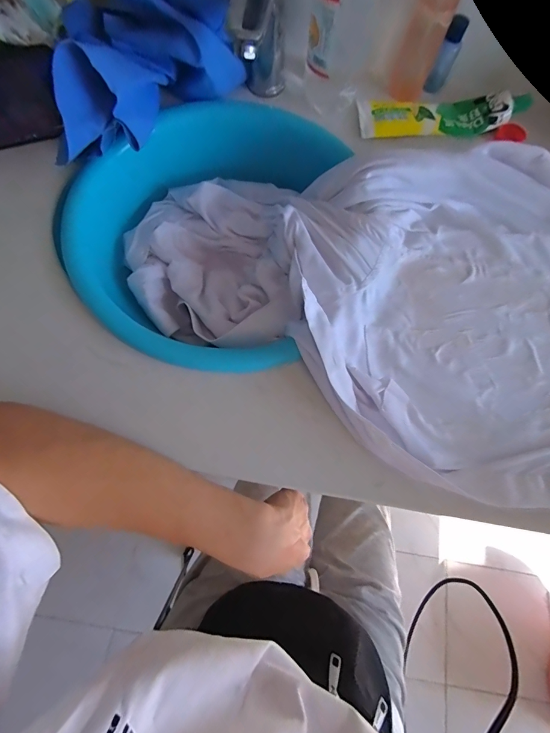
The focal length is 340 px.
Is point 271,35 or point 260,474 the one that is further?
point 271,35

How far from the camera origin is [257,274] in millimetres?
400

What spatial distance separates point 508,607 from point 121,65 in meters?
1.509

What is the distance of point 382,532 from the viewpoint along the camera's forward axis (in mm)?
618

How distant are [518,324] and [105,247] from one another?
1.511ft

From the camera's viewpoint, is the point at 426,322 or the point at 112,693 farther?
the point at 426,322

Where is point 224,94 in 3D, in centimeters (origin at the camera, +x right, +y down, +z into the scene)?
(-6.1, -33.1, 41.4)

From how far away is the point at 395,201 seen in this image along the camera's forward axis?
1.209ft

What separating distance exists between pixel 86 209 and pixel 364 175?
1.017 feet

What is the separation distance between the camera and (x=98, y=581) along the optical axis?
37.65 inches

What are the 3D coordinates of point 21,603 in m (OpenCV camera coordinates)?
(-0.176, 0.164, 0.235)

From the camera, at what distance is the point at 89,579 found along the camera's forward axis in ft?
3.124

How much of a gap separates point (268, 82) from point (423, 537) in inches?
46.88

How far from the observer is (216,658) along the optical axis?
0.281 meters

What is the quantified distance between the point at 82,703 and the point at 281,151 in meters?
0.539

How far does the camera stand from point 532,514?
0.973ft

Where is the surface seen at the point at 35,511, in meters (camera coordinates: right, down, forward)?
(-0.170, 0.103, 0.240)

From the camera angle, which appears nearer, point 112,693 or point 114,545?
point 112,693

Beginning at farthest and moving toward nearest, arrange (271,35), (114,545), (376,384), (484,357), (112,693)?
1. (114,545)
2. (271,35)
3. (484,357)
4. (376,384)
5. (112,693)

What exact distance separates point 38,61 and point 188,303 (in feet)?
0.911

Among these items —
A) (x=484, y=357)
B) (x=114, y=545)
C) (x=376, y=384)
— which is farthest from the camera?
(x=114, y=545)

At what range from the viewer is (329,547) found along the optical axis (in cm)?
58.9

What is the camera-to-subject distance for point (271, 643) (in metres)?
0.328
